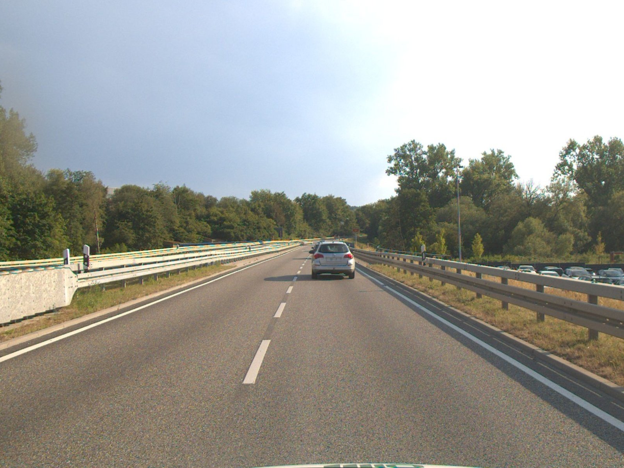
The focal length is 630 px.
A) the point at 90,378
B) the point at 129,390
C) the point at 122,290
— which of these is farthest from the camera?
the point at 122,290

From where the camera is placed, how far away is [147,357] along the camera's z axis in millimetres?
8589

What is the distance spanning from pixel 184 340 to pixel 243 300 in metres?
7.70

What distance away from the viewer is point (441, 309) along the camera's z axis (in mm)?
14738

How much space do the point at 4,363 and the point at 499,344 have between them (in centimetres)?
698

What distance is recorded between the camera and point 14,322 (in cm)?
1082

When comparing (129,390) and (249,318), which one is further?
(249,318)

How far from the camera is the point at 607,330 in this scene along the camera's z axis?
24.4 ft

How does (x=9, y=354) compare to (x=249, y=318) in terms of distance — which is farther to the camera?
(x=249, y=318)

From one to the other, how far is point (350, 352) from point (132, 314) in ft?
22.1

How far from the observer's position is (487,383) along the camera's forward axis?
6960 mm

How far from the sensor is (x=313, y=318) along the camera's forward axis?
13390mm

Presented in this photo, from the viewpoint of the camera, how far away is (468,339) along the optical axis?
1034 centimetres

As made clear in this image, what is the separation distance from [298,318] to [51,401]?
25.2 ft

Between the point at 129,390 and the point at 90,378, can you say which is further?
the point at 90,378

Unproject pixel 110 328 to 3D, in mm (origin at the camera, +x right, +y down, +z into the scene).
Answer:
(-3680, 1645, 11694)

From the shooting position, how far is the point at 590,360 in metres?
7.60

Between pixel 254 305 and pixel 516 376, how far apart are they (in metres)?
9.86

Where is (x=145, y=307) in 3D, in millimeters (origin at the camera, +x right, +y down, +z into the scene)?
(-4090, 1727, 15684)

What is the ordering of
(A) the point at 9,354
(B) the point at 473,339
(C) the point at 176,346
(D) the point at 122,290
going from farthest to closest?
(D) the point at 122,290 → (B) the point at 473,339 → (C) the point at 176,346 → (A) the point at 9,354

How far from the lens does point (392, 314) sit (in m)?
14.3

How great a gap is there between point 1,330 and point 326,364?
19.4 ft

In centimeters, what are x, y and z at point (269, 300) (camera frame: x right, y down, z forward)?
(-121, 180, 1795)
